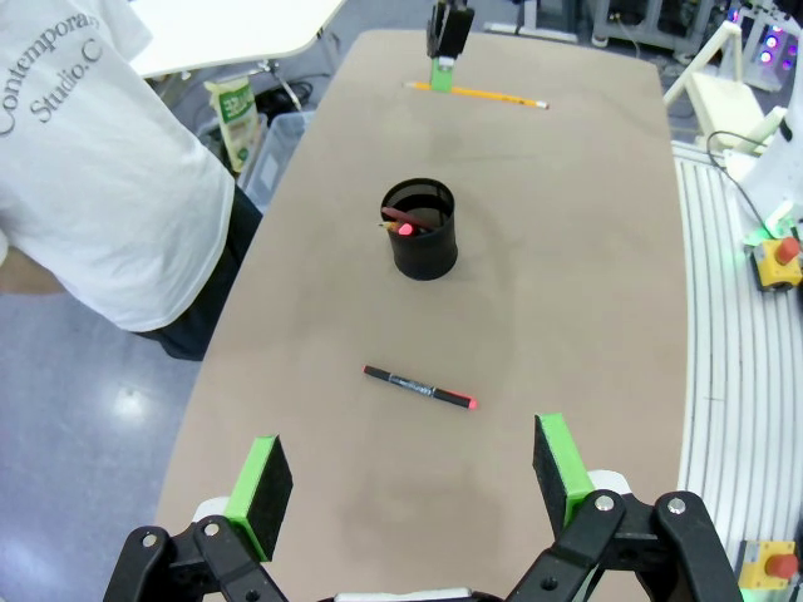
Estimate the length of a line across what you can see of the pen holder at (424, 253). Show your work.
Actual size: about 12.4 cm
Edge pixels: (412, 179), (435, 278)
Apparent size = sqrt((435 - 412)^2 + (278 - 179)^2) = 102 px
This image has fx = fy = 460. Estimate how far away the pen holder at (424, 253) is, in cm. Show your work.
Depth = focal length * actual size / apparent size = 460 * 12.4 / 102 = 55.9 cm
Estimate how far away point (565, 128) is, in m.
0.65
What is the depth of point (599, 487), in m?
0.10
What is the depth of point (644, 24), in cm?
184.4
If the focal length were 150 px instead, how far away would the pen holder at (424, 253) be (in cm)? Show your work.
Depth = focal length * actual size / apparent size = 150 * 12.4 / 102 = 18.2 cm
